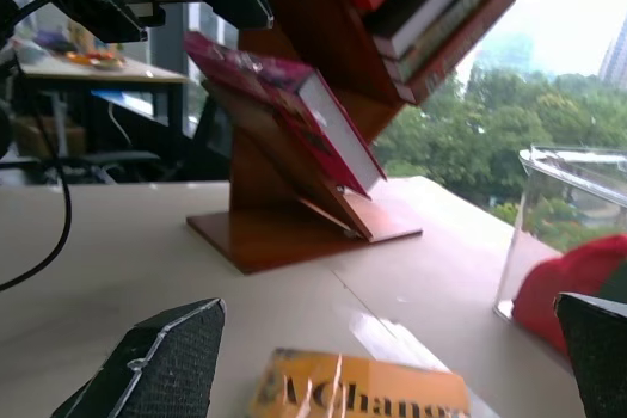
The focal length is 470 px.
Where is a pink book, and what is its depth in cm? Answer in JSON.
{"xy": [289, 86], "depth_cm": 37.7}
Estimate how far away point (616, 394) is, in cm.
7.8
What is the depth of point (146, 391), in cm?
6.7
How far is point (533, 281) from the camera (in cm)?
43.9
